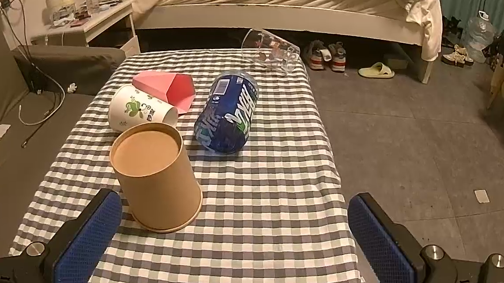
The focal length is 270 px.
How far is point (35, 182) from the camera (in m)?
0.55
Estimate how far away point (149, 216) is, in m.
0.25
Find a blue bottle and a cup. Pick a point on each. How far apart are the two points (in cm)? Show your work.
Blue bottle: pixel (222, 127), depth ≈ 32.0 cm
Cup: pixel (131, 107), depth ≈ 34.4 cm
Offset across the image ≈ 12.5 cm
Depth offset = 34.4 − 32.0 = 2.4 cm
Distance = √(offset across the image² + depth offset²) = √(12.5² + 2.4²) = 12.7 cm
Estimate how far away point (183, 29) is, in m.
1.78
